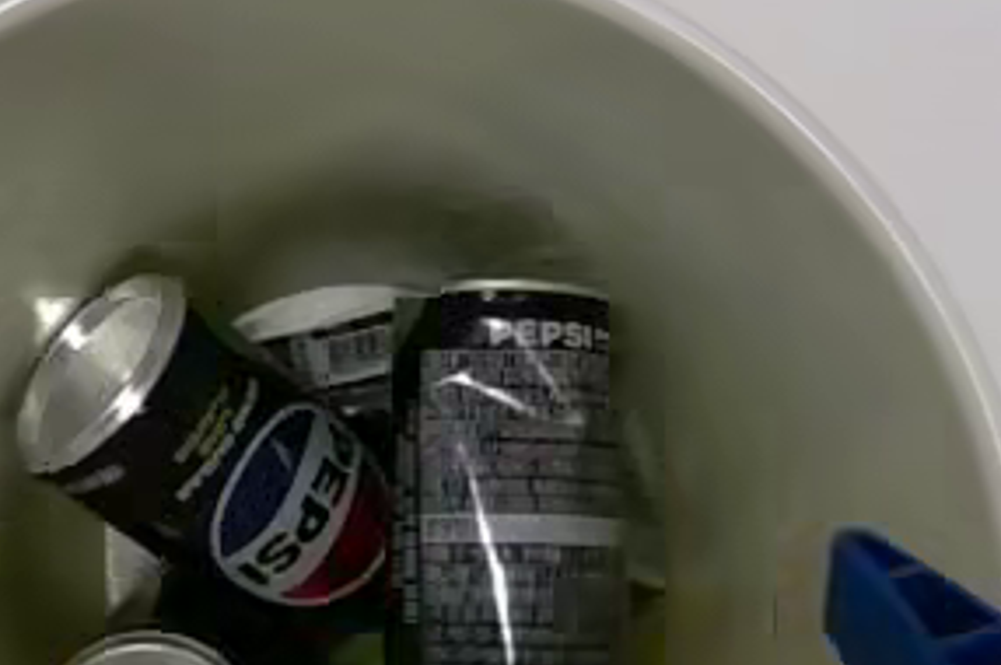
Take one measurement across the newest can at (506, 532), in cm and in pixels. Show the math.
Actual span ≈ 5.0 cm
Edge pixels: (393, 532), (628, 532)
Span in pixels = 628 - 393 = 235 px
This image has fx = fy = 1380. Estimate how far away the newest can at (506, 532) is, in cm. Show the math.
Depth = focal length * actual span / span in pixels = 1380 * 5.0 / 235 = 29.4 cm
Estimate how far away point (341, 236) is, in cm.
34.5
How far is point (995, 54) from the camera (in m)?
0.44
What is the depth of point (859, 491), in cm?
23.8
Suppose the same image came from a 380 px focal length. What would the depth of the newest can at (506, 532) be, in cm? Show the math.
Depth = focal length * actual span / span in pixels = 380 * 5.0 / 235 = 8.1 cm
